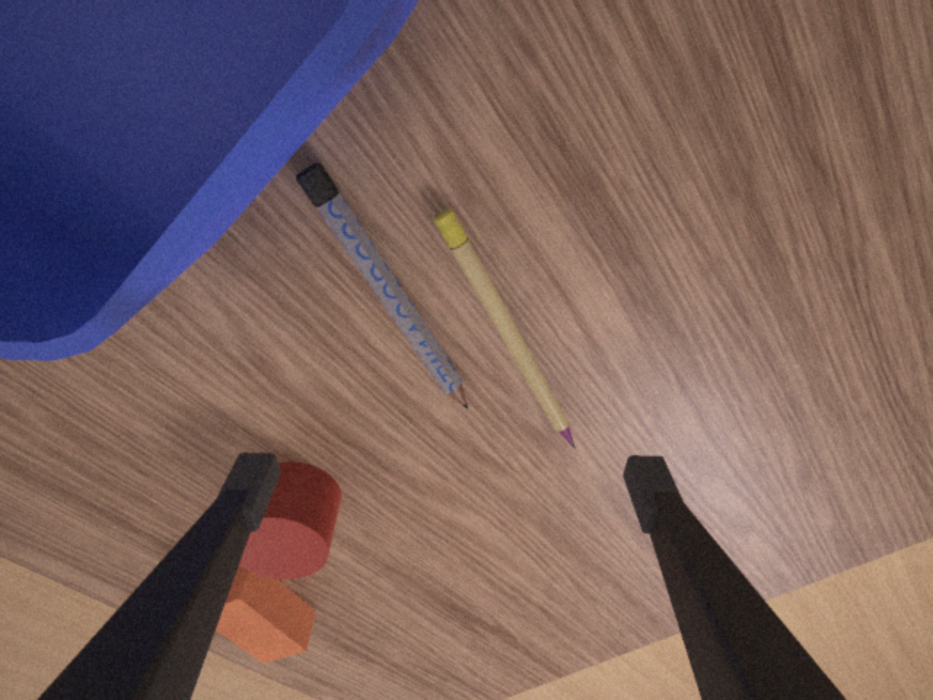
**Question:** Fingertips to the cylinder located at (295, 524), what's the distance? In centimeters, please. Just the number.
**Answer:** 12.7

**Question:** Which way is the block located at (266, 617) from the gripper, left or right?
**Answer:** left

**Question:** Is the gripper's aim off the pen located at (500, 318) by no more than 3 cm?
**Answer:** Yes.

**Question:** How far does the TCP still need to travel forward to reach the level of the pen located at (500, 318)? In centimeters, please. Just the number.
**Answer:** 7.9

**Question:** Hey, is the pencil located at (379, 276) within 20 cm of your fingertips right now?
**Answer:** Yes.

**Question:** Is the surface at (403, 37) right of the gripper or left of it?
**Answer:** left

